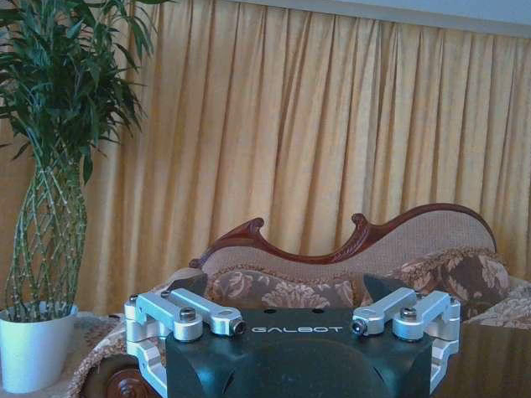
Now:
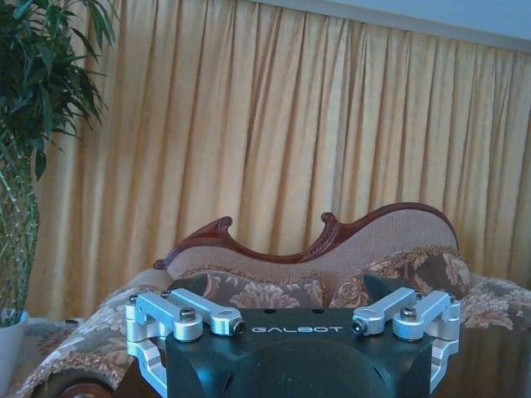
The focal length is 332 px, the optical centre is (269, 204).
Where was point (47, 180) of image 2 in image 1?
[93, 184]
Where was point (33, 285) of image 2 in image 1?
[80, 281]
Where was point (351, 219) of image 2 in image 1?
[383, 221]
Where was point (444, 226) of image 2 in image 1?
[480, 227]
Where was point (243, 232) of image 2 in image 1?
[275, 233]
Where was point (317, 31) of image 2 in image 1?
[347, 33]
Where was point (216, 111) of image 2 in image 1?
[248, 116]
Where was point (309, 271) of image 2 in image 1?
[339, 272]
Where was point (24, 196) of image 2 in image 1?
[74, 199]
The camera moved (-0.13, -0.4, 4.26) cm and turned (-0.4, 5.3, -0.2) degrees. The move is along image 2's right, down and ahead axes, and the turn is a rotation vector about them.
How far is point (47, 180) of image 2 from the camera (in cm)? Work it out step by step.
Match in image 1: (93, 184)
Lens distortion: small
Corrected for the turn = (93, 184) rotated by (0.4, -5.3, 0.2) degrees = (51, 180)
Shift in x = 51 − 47 = 4 px, too small to triangulate
Estimated depth ≈ 208.9 cm
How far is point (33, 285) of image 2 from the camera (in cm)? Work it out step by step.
Match in image 1: (80, 281)
Lens distortion: small
Corrected for the turn = (80, 281) rotated by (0.4, -5.3, 0.2) degrees = (37, 282)
Shift in x = 37 − 33 = 4 px, too small to triangulate
Estimated depth ≈ 208.6 cm
